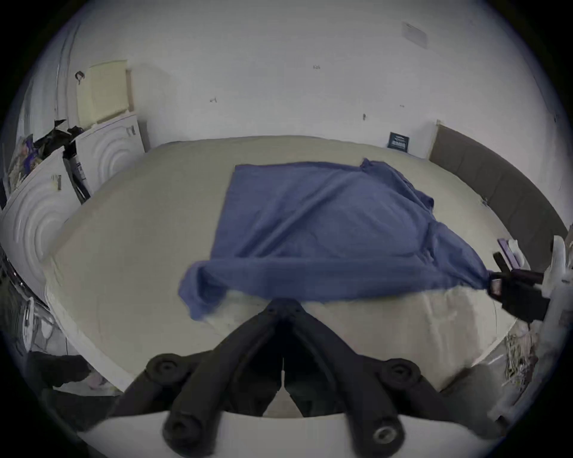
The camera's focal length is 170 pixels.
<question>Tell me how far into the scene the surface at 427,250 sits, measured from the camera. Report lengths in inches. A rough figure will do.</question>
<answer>The surface at 427,250 sits about 10 inches away.</answer>
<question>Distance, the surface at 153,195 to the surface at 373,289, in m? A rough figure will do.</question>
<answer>Just about 0.58 meters.</answer>
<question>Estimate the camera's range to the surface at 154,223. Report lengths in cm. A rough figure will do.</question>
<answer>Around 31 centimeters.</answer>
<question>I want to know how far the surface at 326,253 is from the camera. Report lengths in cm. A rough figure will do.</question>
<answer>Approximately 27 centimeters.</answer>
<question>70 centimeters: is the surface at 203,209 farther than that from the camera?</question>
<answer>nope</answer>
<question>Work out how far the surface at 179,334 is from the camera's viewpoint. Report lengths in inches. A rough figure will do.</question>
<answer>Somewhere near 6 inches.</answer>
